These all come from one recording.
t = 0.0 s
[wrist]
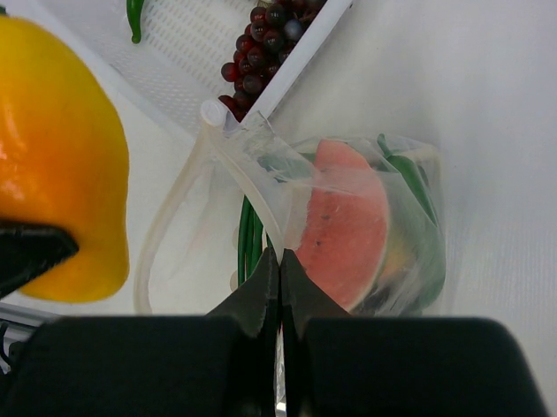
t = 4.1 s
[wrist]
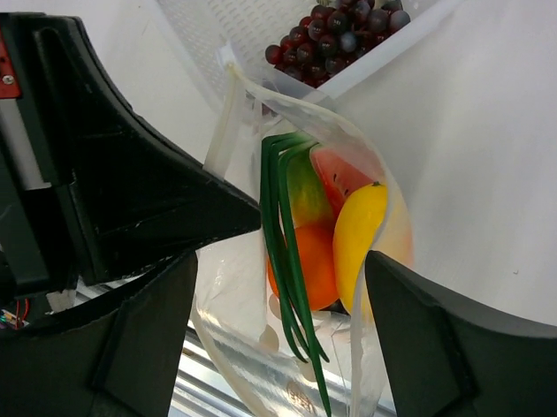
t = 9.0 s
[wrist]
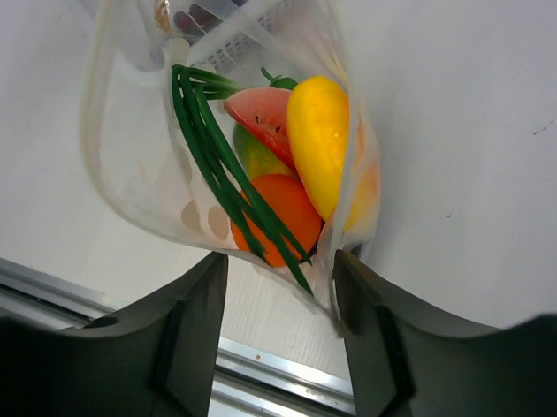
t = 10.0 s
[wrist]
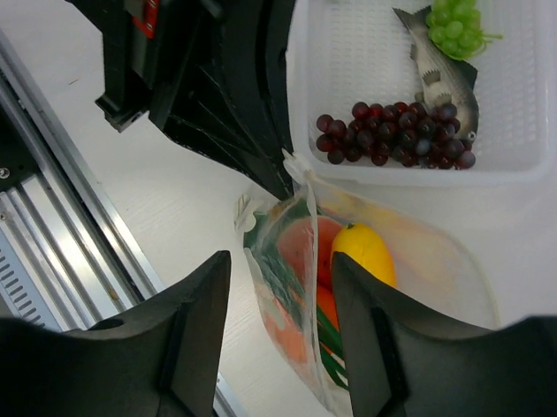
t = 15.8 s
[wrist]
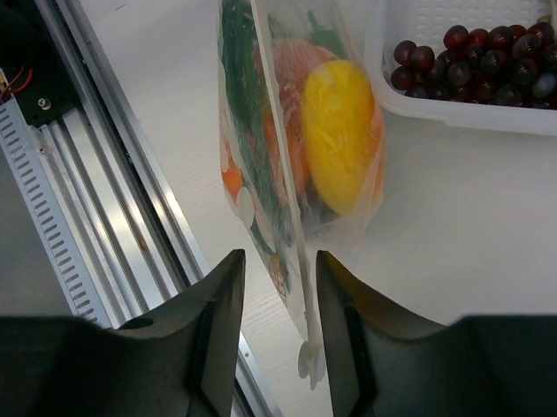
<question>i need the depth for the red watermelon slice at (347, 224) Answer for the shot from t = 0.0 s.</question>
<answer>~0.23 metres</answer>
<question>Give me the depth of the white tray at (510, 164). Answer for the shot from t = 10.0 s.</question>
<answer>~0.37 metres</answer>
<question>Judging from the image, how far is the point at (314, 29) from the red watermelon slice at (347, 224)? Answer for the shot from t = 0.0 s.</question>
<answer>~0.16 metres</answer>
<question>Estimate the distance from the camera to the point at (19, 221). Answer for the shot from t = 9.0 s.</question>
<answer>~0.42 metres</answer>
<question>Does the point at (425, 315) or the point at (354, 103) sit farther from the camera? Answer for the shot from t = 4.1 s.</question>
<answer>the point at (354, 103)</answer>
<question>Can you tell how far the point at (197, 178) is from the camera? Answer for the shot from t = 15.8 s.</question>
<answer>~0.38 metres</answer>
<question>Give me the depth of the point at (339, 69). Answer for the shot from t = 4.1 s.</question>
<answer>~0.36 metres</answer>
